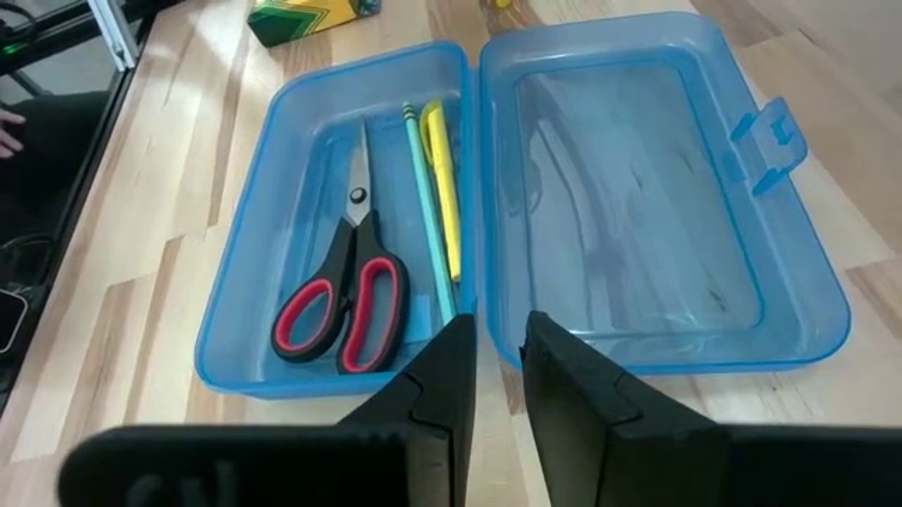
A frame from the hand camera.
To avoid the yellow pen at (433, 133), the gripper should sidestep right.
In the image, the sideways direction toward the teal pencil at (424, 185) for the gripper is left.
